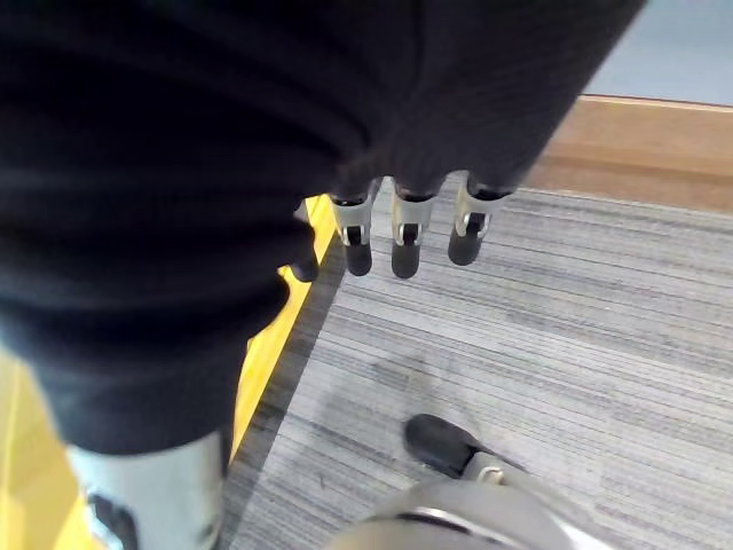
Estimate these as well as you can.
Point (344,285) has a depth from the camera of 62.1 cm.
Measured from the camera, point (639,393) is 46.1 cm away.
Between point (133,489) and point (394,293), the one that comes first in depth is point (133,489).
